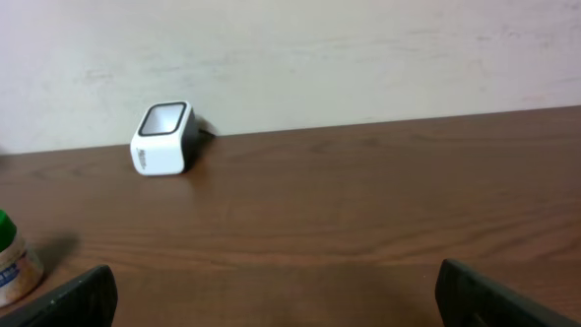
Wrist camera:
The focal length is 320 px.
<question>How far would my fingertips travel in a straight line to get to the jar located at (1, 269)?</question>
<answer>338 mm from the fingertips.</answer>
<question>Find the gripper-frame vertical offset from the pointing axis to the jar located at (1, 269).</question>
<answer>You'd move 137 mm down.</answer>
